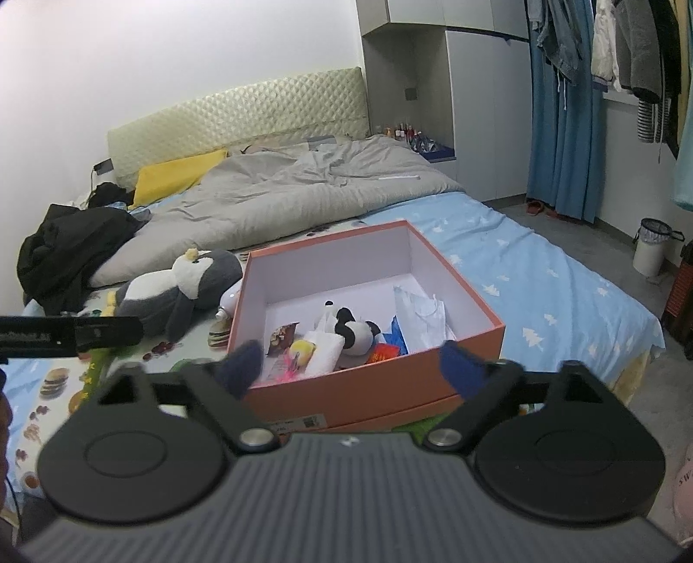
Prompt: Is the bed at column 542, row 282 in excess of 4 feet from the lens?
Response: No

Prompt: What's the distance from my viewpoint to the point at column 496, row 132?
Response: 6.2 feet from the camera.

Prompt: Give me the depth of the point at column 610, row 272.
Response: Roughly 4.6 feet.

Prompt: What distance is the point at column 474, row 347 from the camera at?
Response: Roughly 1.0 feet from the viewpoint.

